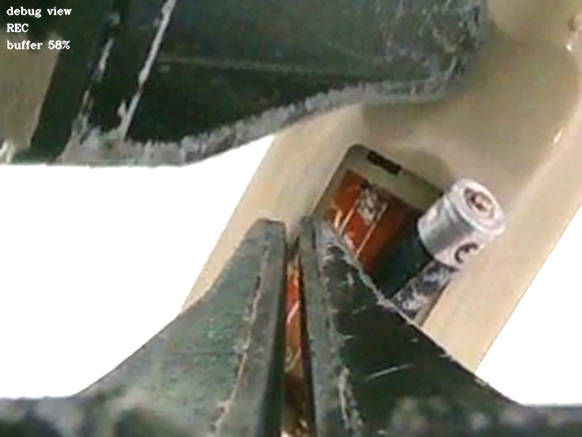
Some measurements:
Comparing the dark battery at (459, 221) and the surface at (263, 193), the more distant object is the surface at (263, 193).
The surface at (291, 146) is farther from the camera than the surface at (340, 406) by 79 mm.
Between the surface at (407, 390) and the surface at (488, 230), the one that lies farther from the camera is the surface at (488, 230).
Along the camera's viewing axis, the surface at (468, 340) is 154 mm out.
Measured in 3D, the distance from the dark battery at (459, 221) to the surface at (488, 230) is 5 mm.
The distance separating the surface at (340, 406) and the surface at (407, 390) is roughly 8 mm.
